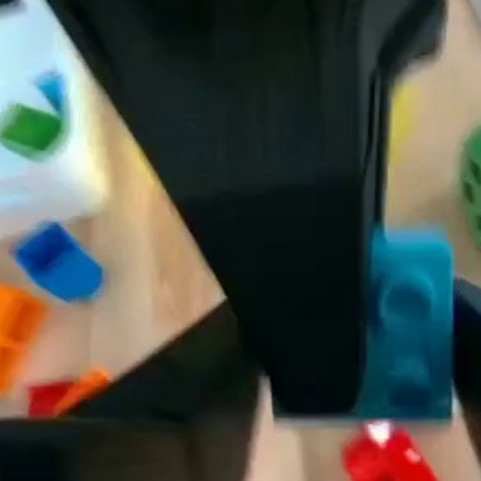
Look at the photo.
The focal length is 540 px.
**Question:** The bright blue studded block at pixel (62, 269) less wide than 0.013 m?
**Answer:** nope

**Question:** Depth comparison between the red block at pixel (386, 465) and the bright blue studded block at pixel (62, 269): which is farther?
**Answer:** the bright blue studded block

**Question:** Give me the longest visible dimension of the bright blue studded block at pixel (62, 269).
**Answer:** 0.057 m

